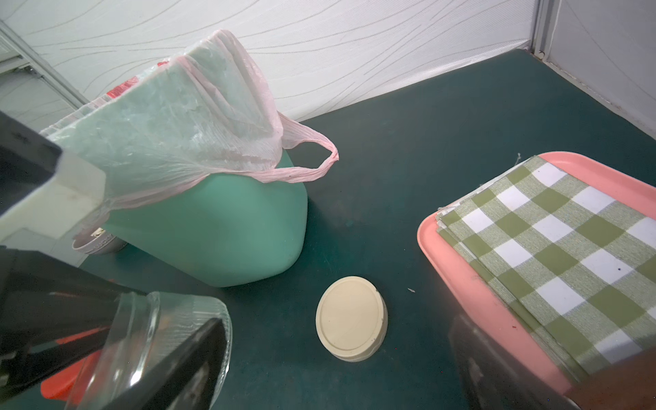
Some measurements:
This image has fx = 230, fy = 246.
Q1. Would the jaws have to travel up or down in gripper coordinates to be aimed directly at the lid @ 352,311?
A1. Down.

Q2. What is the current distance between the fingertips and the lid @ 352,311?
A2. 177 mm.

